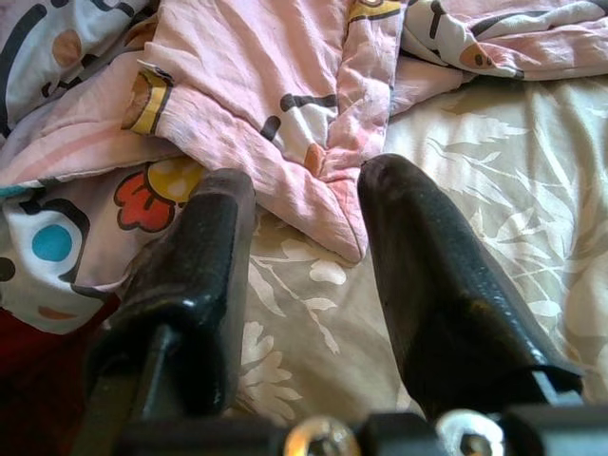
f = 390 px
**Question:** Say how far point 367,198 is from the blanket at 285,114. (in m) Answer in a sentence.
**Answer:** The actual distance between point 367,198 and the blanket at 285,114 is close to 0.201 metres.

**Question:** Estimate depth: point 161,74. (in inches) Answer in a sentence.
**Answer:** The distance from the camera to point 161,74 is 10.5 inches.

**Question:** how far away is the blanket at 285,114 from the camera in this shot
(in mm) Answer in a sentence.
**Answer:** The camera is separated from the blanket at 285,114 by 280 millimetres.

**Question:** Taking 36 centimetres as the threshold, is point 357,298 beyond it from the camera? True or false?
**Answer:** false

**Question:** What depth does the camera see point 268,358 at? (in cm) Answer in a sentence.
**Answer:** The estimated depth of point 268,358 from the camera is 25.4 centimetres.

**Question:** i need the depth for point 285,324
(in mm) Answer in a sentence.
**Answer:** Along the camera's viewing axis, point 285,324 is 253 millimetres out.

